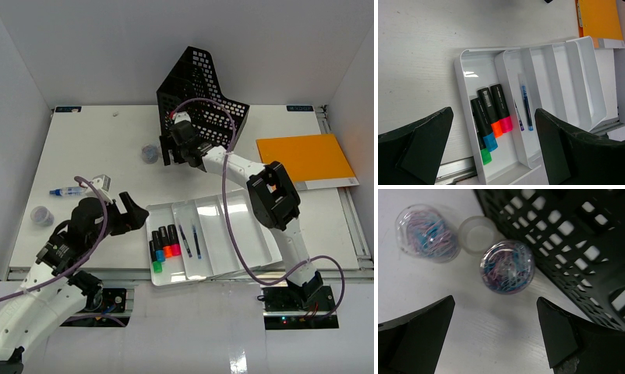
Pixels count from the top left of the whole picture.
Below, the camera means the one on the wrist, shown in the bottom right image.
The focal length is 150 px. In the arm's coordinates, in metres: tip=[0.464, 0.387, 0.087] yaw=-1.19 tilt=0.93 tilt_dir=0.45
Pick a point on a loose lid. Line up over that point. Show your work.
Loose lid: at (477, 234)
Going straight down, the gripper lands at: (500, 297)
Error right in the image ≈ -0.033 m
Error up in the image ≈ 0.087 m
Image right, in the arm's axes = (cos(yaw), sin(yaw)) = (cos(-1.19), sin(-1.19)) = (0.372, -0.928)
Image up, in the arm's axes = (-sin(yaw), cos(yaw)) = (0.928, 0.372)
Move = error right * image right + error up * image up = -0.033 * (0.372, -0.928) + 0.087 * (0.928, 0.372) = (0.068, 0.063) m
Goal = tip + move = (0.464, 0.387) + (0.068, 0.063) = (0.532, 0.450) m
Distance to move = sqrt(0.068^2 + 0.063^2) = 0.093 m
Lined up to begin with (within 0.02 m)? 0.093 >= 0.02, so no
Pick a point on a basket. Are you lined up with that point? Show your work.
Basket: at (563, 239)
Going straight down, the gripper lands at: (500, 297)
Error right in the image ≈ 0.053 m
Error up in the image ≈ 0.048 m
Image right, in the arm's axes = (cos(yaw), sin(yaw)) = (cos(-1.19), sin(-1.19)) = (0.372, -0.928)
Image up, in the arm's axes = (-sin(yaw), cos(yaw)) = (0.928, 0.372)
Move = error right * image right + error up * image up = 0.053 * (0.372, -0.928) + 0.048 * (0.928, 0.372) = (0.064, -0.031) m
Goal = tip + move = (0.464, 0.387) + (0.064, -0.031) = (0.528, 0.356) m
Distance to move = sqrt(0.064^2 + (-0.031)^2) = 0.071 m
Lined up (within 0.02 m)? 0.071 >= 0.02, so no
